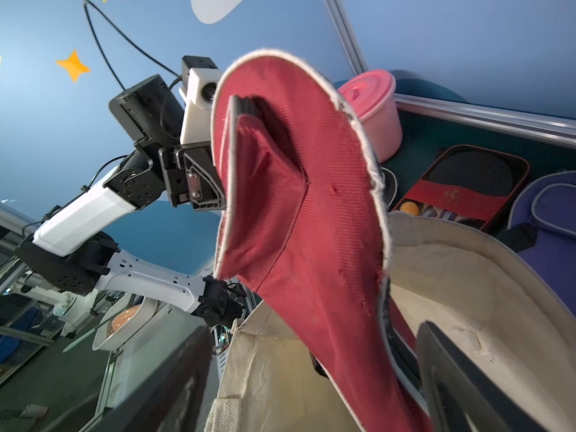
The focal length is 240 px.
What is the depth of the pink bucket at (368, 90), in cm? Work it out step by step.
Physical size ≈ 21.9 cm
Edges: (360, 74), (400, 143)
Apparent size = sqrt((400 - 360)^2 + (143 - 74)^2) = 80 px
Distance = focal length * physical size / apparent size = 240 * 21.9 / 80 = 65.7 cm
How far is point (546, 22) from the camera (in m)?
0.394
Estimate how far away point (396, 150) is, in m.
0.698
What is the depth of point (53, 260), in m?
0.384
